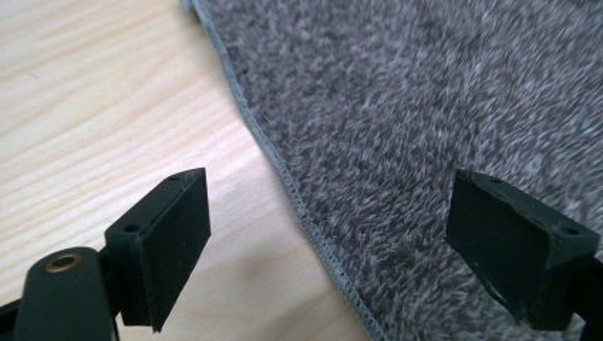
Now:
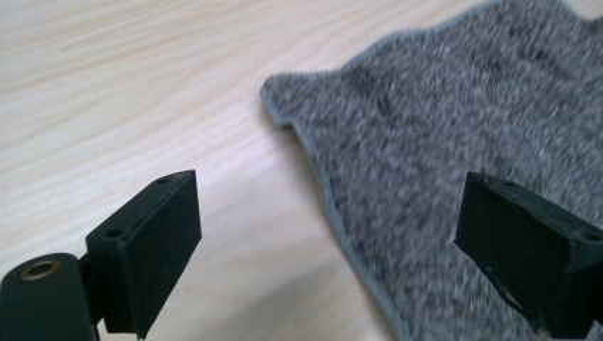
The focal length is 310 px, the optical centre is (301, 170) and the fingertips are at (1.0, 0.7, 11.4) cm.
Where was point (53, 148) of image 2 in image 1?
[28, 145]
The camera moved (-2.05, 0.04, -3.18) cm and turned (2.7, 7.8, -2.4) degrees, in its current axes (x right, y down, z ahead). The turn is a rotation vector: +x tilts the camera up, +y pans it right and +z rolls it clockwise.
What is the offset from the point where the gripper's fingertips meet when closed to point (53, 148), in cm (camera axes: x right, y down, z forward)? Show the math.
In image 1: (28, 145)
Lens distortion: small
Without the rotation = (28, 145) rotated by (-2.7, -7.8, 2.4) degrees = (-55, 143)
Shift in x = -55 - 53 = -108 px
Pixels from centre = -55 - 301 = -356 px
Depth = (focal length * move right - pixels from centre * move ahead) / shift = (310 * (-2.05) - (-356) * (-3.18)) / (-108) = (-635.5 - 1132.08) / (-108) = -1767.58 / (-108) = 16.4 cm
Right of the camera ~ -13.3 cm
Down from the camera ~ -1.2 cm
Offset = (right, down, depth) - fingertips = (-13.3, -1.2, 16.4) - (1.0, 0.7, 11.4) = (-14.3, -1.9, 5.0) cm
Would the fingertips close on that exact spot? no
